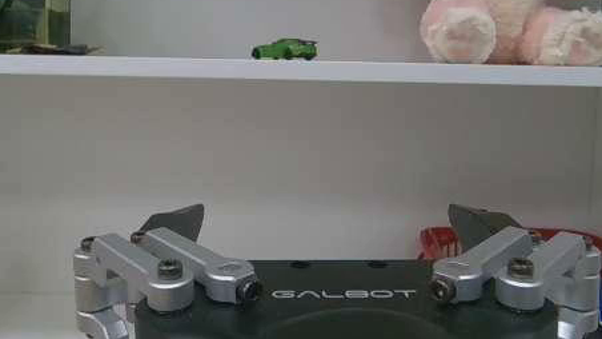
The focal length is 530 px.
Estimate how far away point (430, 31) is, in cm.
53.6
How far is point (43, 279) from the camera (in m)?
0.76
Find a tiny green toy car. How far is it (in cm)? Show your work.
Pixel: (288, 47)
Edge pixels: (253, 49), (316, 49)
Size in the image = 316 - 253 = 63 px
Physical size: about 7.6 cm
Depth = focal length * physical size / size in the image = 530 * 7.6 / 63 = 63.9 cm
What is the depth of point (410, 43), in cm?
73.7
